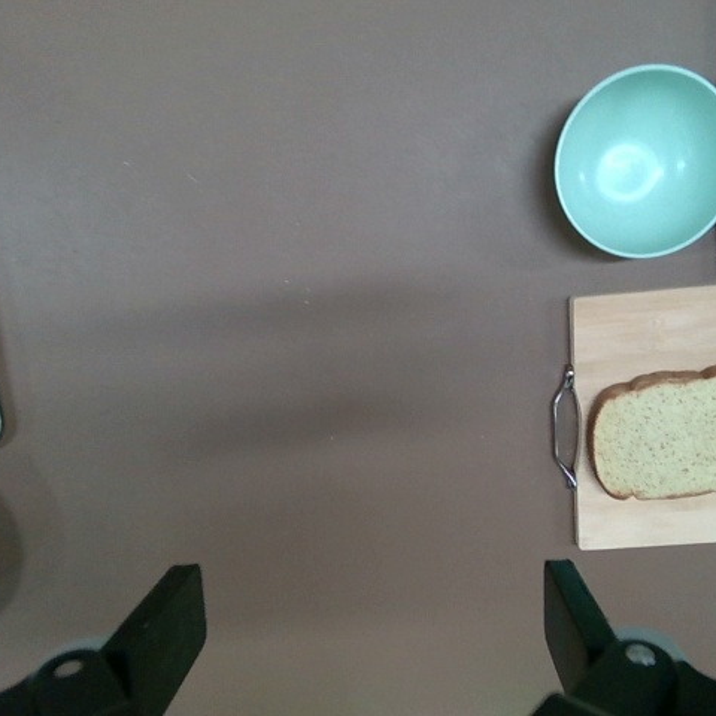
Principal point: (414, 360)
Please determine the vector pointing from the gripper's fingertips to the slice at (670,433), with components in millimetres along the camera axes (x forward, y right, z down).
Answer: (325, 229, 2)
